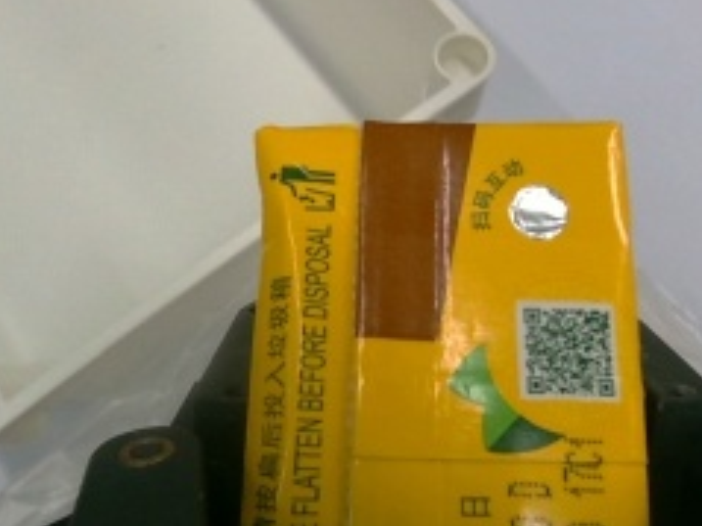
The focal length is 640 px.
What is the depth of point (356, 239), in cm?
7.8
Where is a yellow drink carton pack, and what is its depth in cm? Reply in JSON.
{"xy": [447, 495], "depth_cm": 6.9}
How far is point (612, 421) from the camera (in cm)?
7.1
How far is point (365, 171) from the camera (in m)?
0.08
